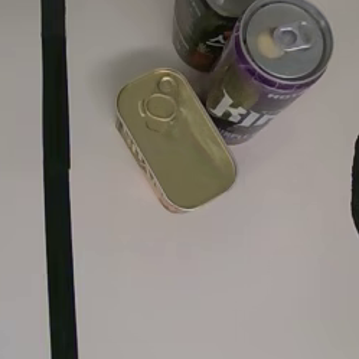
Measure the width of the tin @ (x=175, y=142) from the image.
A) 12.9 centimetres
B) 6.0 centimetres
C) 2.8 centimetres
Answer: B
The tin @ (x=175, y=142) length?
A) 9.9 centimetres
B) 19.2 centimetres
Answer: A
